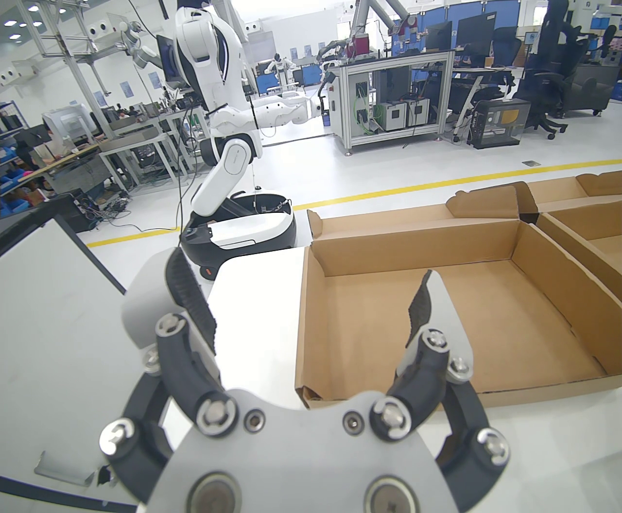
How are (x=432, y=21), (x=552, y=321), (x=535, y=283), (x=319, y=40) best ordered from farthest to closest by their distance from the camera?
(x=319, y=40)
(x=432, y=21)
(x=535, y=283)
(x=552, y=321)

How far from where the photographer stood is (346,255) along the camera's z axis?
37.2 cm

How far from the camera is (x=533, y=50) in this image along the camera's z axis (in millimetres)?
2223

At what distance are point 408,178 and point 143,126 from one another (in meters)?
3.559

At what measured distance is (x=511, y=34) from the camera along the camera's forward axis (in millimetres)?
2246

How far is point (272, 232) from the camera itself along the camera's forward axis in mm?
1346

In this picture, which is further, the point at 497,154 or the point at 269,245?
the point at 497,154

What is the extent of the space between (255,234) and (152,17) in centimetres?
461.2

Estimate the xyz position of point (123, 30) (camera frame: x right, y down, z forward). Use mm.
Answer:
(-2111, -2693, 2416)

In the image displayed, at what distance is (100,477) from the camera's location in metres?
0.305

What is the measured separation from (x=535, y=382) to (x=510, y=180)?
8.080 ft

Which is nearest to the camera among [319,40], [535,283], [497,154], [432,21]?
[535,283]

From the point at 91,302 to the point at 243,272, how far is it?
0.991 feet

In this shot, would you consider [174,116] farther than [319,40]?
No

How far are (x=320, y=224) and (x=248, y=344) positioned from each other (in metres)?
0.275

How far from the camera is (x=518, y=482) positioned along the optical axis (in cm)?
16.6

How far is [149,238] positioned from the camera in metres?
2.216

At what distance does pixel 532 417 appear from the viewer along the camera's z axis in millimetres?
198

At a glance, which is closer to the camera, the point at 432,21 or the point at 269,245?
the point at 269,245

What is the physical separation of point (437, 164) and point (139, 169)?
417.6 centimetres

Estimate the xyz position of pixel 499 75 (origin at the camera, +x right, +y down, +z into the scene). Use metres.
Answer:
(2.214, -2.084, 2.375)

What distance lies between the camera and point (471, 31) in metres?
2.242

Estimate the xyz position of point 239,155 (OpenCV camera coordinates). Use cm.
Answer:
(-33.1, -54.5, 119.7)
